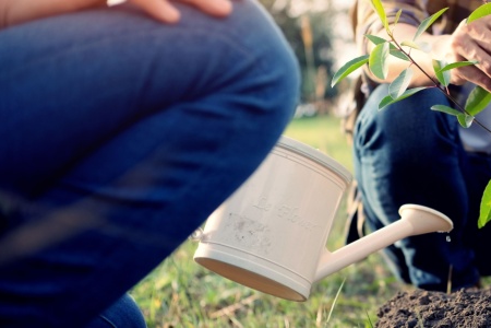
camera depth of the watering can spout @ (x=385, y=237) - 153.9 centimetres
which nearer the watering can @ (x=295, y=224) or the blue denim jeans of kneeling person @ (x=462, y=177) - The watering can
